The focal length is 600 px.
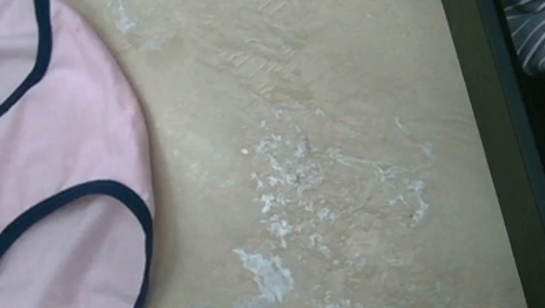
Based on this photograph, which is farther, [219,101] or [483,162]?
[219,101]

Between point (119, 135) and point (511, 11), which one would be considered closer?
point (511, 11)

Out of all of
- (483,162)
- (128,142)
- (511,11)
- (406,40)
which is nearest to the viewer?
(511,11)

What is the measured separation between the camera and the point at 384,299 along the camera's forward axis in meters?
0.268

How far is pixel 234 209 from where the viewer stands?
294 mm

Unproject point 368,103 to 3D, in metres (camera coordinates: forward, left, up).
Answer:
(0.289, -0.046, 0.024)

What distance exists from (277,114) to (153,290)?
4.21 inches

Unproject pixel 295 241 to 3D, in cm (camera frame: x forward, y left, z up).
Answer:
(28.4, -1.1, -4.2)

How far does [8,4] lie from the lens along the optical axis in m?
0.349

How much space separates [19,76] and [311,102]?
16.3 centimetres

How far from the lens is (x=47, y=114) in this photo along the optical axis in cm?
32.8

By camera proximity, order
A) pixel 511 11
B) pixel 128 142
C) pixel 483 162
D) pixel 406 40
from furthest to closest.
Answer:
pixel 128 142 → pixel 406 40 → pixel 483 162 → pixel 511 11

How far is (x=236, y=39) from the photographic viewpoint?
1.026 ft

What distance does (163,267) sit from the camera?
29.7cm

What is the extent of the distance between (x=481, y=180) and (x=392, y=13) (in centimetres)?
9.2

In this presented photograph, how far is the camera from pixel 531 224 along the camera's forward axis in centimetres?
20.2

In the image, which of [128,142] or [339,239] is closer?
[339,239]

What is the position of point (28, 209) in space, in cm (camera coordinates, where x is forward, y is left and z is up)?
(31.9, 12.9, -3.0)

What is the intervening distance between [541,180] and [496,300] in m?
0.087

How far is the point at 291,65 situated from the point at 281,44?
0.040 ft

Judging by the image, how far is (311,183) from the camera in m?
0.288

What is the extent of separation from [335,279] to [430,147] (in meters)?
0.076

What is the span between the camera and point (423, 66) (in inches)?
11.29
